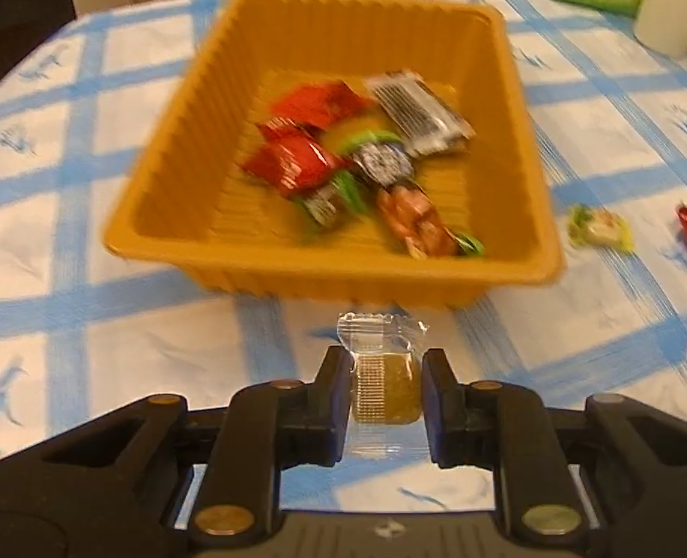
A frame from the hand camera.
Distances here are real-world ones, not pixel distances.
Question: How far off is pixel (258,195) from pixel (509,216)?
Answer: Around 0.159 metres, point to point.

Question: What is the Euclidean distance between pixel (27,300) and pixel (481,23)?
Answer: The distance is about 0.377 metres.

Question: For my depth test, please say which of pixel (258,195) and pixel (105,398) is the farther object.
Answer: The more distant is pixel (258,195).

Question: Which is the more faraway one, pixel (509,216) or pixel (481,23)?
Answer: My answer is pixel (481,23).

